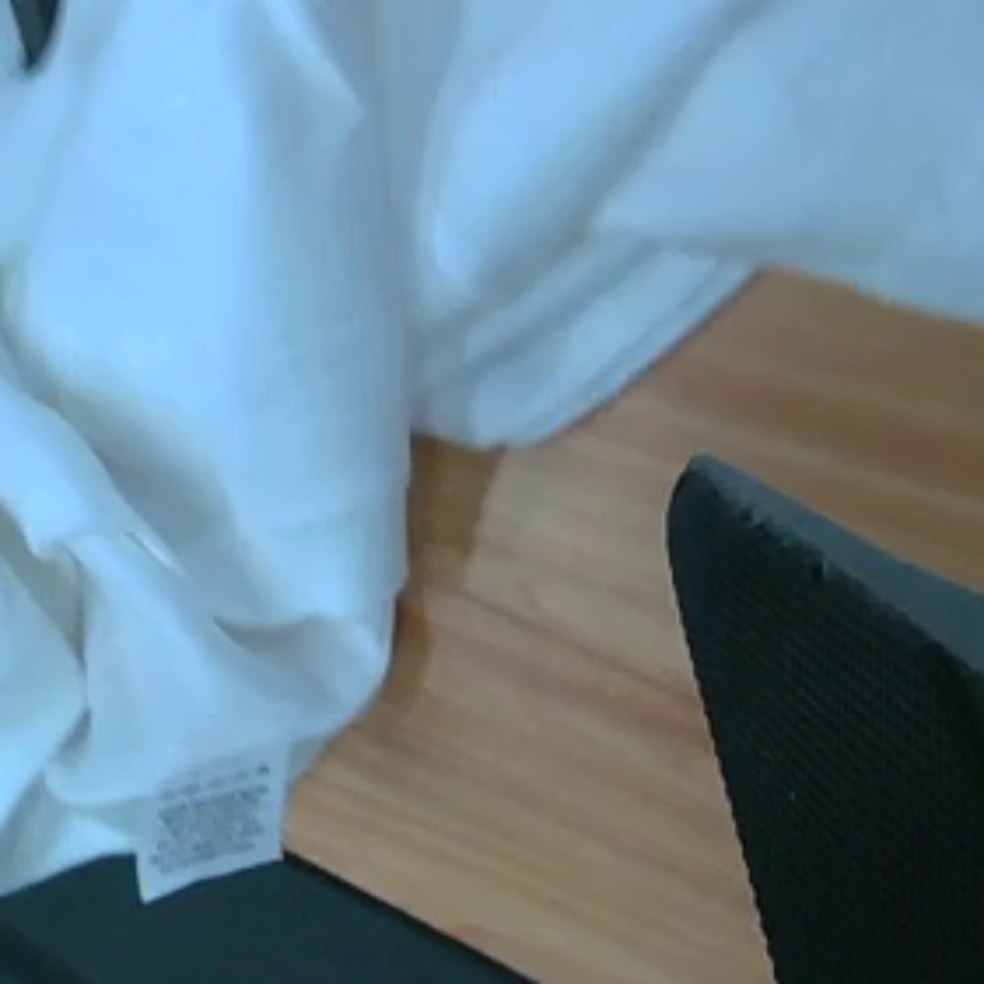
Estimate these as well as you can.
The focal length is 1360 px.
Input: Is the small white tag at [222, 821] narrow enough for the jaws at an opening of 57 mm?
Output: yes
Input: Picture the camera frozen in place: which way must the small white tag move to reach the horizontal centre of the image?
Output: right
